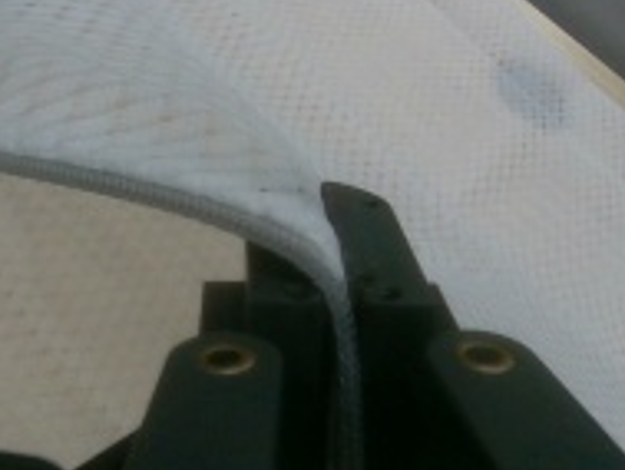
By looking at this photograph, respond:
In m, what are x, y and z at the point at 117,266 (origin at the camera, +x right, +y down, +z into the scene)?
(-0.064, 0.010, 0.230)

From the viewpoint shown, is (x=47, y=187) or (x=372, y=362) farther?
(x=47, y=187)

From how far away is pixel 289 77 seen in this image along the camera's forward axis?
12.10 inches

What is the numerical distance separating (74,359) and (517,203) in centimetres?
20.4

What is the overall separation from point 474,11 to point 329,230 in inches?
13.20

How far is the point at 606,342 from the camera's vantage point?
0.992ft

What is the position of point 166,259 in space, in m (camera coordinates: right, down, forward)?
(-0.049, 0.008, 0.240)

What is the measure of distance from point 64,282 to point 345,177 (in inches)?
4.76

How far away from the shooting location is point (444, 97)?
345 millimetres

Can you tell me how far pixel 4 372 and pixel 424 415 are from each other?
0.161 metres

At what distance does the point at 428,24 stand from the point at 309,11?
0.228 feet

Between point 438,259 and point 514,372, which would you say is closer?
point 514,372

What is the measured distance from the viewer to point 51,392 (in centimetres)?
20.1

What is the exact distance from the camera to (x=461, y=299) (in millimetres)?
281

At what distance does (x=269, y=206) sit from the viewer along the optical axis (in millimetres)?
92

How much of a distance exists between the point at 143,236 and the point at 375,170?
0.105 meters

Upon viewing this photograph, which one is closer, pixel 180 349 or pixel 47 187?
pixel 180 349

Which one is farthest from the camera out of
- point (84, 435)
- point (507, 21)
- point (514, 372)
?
point (507, 21)

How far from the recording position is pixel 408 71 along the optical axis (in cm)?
34.4

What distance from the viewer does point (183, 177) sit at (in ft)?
0.306

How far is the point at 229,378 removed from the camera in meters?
0.067

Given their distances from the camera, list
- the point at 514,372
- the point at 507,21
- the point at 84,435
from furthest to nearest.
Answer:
the point at 507,21
the point at 84,435
the point at 514,372

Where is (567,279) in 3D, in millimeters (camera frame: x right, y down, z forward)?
(105, 18, 313)
